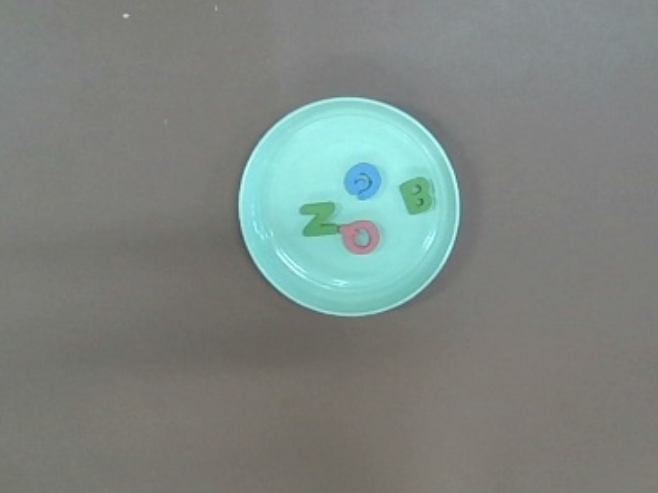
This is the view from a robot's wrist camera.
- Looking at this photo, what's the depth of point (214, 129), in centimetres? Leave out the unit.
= 65
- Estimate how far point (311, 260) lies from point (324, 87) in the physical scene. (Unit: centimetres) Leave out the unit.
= 16
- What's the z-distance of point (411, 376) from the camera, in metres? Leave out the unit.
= 0.68
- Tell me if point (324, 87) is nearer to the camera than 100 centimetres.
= Yes.
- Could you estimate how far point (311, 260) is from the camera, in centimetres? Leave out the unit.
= 66
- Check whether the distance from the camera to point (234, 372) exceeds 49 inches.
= No.
